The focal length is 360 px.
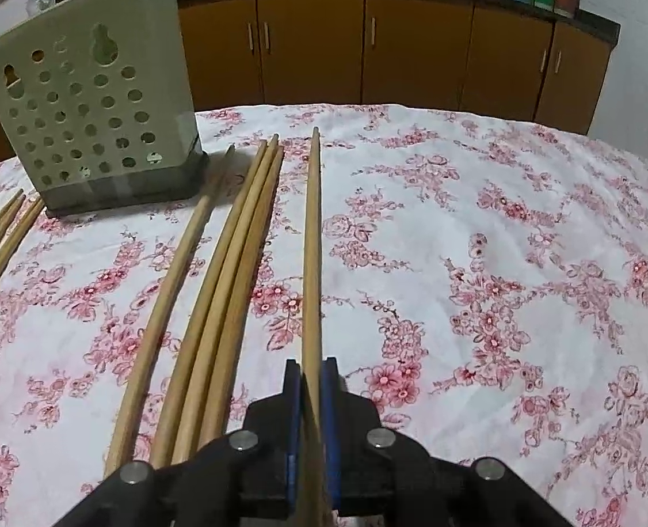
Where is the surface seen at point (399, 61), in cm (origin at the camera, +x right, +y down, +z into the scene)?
(29.1, -77.2, 117.5)

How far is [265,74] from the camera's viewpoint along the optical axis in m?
1.20

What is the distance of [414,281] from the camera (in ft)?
0.54

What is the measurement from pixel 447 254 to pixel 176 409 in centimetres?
14.8

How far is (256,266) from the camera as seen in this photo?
17.1 centimetres

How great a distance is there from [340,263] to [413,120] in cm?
19.9

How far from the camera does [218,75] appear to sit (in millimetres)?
1182

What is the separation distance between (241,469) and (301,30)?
4.433ft

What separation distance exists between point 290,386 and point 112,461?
0.08 m

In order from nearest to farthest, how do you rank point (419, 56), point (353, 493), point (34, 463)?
point (353, 493) → point (34, 463) → point (419, 56)

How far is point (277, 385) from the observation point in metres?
0.13

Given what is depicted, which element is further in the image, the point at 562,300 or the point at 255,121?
the point at 255,121

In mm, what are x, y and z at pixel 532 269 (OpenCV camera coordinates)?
(115, 2, 172)

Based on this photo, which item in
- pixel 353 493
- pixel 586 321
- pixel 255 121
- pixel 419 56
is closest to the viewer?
pixel 353 493

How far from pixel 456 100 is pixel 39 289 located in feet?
4.93

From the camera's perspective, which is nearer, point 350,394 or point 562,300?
point 350,394

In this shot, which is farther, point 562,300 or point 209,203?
point 209,203

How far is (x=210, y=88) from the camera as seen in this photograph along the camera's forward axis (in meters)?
1.22

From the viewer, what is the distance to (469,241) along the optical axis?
7.37 inches

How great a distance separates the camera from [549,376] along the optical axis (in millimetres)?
126

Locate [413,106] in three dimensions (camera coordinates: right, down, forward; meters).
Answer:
(0.367, -0.641, 1.314)

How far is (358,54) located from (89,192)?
4.059ft

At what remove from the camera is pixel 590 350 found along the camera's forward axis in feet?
0.44
